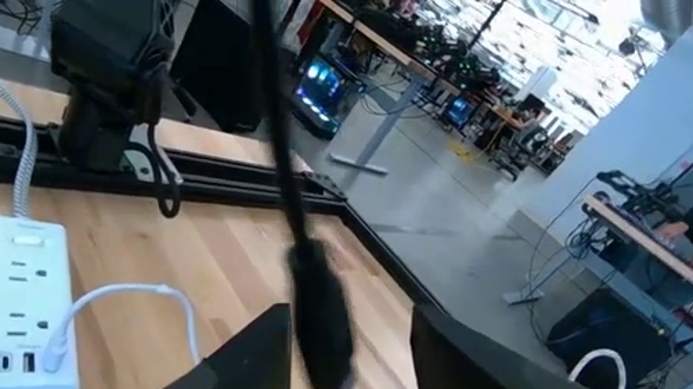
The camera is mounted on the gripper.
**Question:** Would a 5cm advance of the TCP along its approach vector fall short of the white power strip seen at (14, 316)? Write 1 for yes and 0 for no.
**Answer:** 1

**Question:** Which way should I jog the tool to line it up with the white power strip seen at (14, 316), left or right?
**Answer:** Left.

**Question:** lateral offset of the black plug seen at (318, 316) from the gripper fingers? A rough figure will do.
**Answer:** Left: 1cm.

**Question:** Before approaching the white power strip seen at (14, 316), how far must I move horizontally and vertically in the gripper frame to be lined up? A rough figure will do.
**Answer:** Left: 17cm / down: 6cm.

